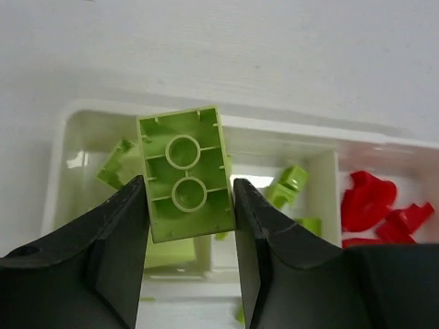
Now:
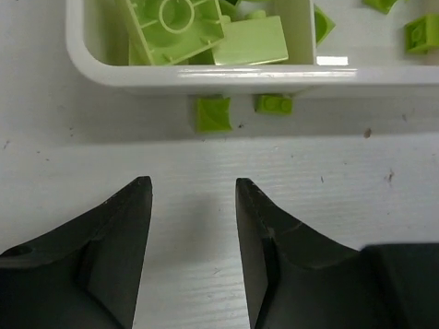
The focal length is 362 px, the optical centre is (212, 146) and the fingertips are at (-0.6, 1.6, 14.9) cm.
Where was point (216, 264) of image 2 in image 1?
out of view
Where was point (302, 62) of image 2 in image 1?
[202, 267]
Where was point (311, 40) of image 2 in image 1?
[210, 251]
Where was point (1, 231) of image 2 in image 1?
out of view
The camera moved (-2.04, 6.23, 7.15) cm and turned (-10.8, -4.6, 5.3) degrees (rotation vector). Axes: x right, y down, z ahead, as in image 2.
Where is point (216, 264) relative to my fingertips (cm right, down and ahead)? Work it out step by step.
In image 1: out of view, so can't triangulate
Depth ≈ 17.8 cm
Right of the camera = (x − centre x) × depth ÷ focal length = (216 − 212) × 17.8 ÷ 362 = 0.2 cm
Down from the camera = (y − centre y) × depth ÷ focal length = (264 − 146) × 17.8 ÷ 362 = 5.8 cm
From the fingertips = (right, down, depth) − fingertips = (0.2, 5.8, 17.8) − (-0.6, 1.6, 14.9) = (0.8, 4.2, 2.9) cm
Between the fingers? no
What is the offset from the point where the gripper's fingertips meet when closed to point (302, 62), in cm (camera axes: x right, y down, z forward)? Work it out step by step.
In image 1: (202, 267)
Lens distortion: small
Without the rotation = (202, 267) rotated by (10.8, 4.6, -5.3) degrees = (239, 194)
Parallax in y = 194 − 62 = 132 px
Pixels from centre = 194 − 146 = 48 px
Depth = (focal length × move down − pixels from centre × move ahead) ÷ parallax = (362 × 6.23 − 48 × 7.15) ÷ 132 = (2255.26 − 343.2) ÷ 132 = 1912.06 ÷ 132 = 14.5 cm
Right of the camera = (x − centre x) × depth ÷ focal length = (302 − 212) × 14.5 ÷ 362 = 3.6 cm
Down from the camera = (y − centre y) × depth ÷ focal length = (62 − 146) × 14.5 ÷ 362 = -3.4 cm
From the fingertips = (right, down, depth) − fingertips = (3.6, -3.4, 14.5) − (-0.6, 1.6, 14.9) = (4.2, -5.0, -0.4) cm
Between the fingers? no
